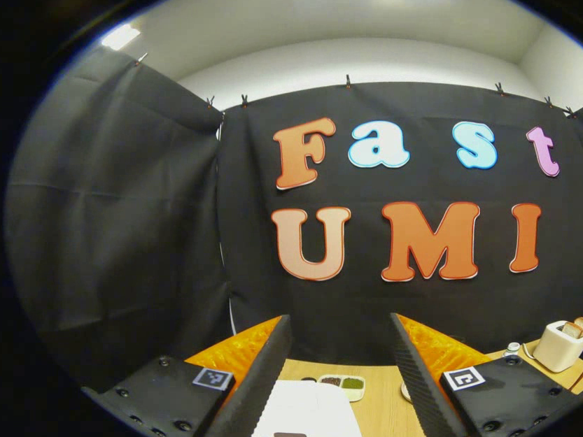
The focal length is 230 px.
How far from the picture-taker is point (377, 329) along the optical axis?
0.72m

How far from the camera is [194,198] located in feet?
3.01

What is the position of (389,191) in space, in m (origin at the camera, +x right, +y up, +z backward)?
(0.344, 0.114, -0.736)

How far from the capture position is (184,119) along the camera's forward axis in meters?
0.86

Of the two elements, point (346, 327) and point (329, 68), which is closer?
point (346, 327)

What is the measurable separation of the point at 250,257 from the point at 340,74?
112.2 cm

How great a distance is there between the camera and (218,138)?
1.13 metres

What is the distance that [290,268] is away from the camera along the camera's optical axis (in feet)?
2.98

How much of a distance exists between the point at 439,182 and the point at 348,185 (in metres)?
0.34

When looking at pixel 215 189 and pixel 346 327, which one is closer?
pixel 346 327

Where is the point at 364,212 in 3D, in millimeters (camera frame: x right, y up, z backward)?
(260, 24, -766)

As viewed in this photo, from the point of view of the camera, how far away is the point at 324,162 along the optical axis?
0.86m

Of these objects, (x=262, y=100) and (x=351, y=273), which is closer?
(x=351, y=273)

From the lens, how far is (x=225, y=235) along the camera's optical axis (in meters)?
1.06

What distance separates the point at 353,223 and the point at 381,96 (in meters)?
0.66

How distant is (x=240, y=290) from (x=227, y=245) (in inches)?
10.01

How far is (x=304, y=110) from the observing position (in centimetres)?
94.6

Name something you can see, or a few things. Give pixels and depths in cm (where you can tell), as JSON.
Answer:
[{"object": "white holder", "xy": [562, 346]}, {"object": "small divided dish", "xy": [343, 382], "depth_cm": 53.7}, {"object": "pale wood-grain table", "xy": [383, 420]}, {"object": "rice cooker", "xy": [304, 426]}]
